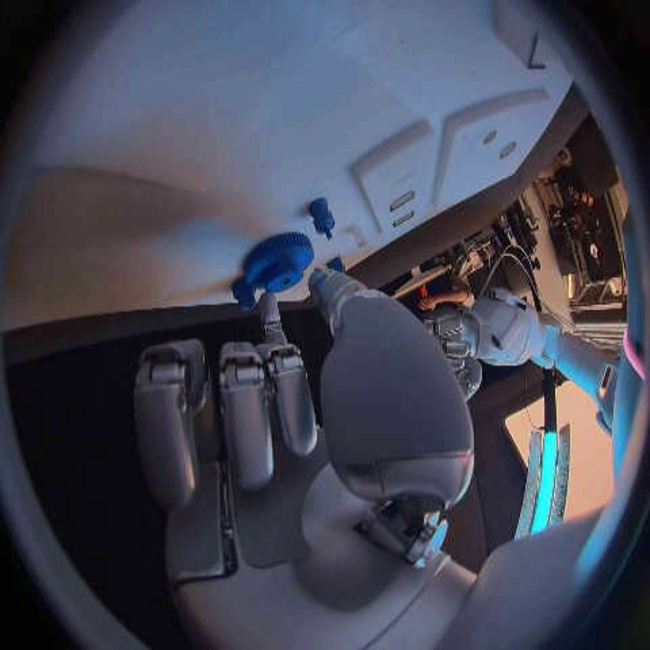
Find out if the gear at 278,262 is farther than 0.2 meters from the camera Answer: No
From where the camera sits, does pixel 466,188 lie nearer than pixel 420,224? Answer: Yes
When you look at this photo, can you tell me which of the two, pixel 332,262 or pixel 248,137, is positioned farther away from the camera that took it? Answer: Pixel 332,262
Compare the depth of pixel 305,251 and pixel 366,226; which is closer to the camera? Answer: Pixel 305,251
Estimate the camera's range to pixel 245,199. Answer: Roughly 0.080 meters
